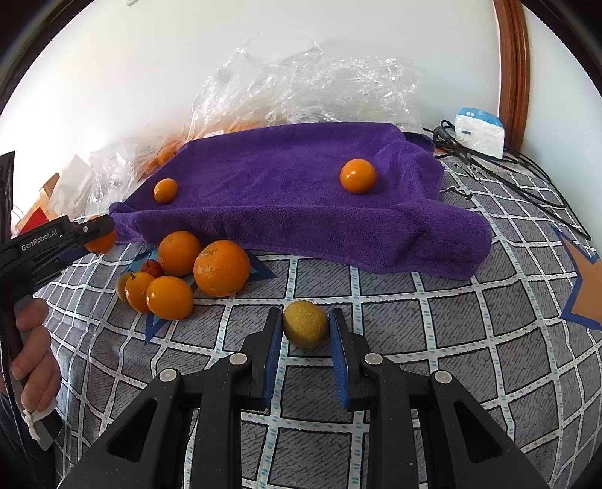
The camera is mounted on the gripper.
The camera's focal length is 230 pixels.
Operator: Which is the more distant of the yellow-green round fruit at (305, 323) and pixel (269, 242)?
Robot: pixel (269, 242)
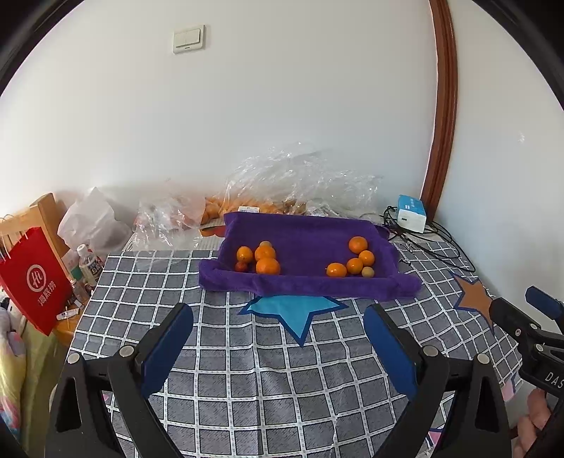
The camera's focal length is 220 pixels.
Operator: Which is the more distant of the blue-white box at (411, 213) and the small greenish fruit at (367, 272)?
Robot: blue-white box
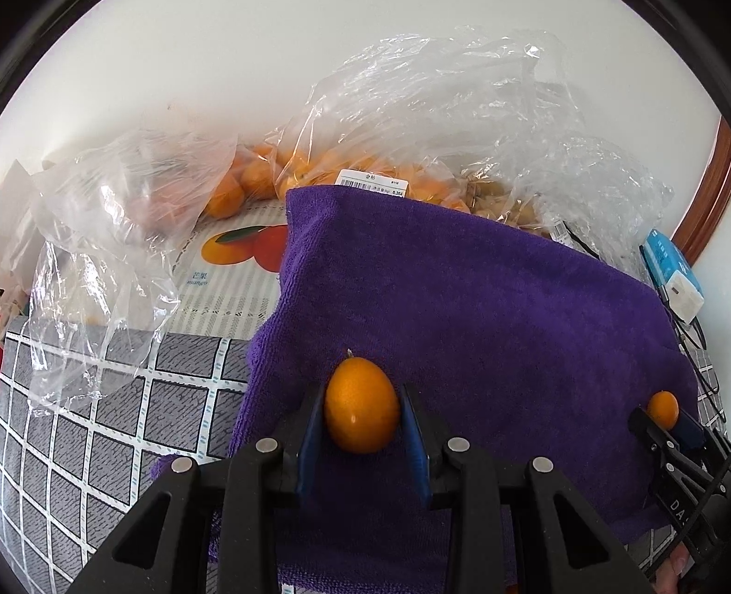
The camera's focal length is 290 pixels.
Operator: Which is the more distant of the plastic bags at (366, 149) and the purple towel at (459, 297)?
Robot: plastic bags
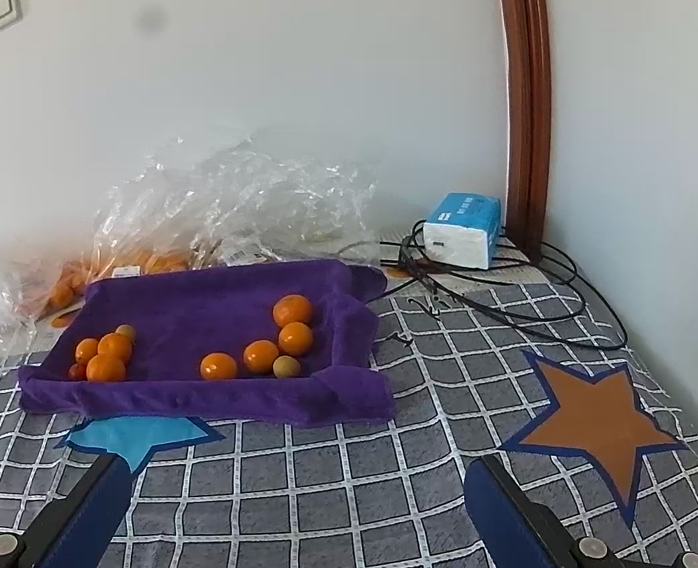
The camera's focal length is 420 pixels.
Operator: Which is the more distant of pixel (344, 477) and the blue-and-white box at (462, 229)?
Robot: blue-and-white box at (462, 229)
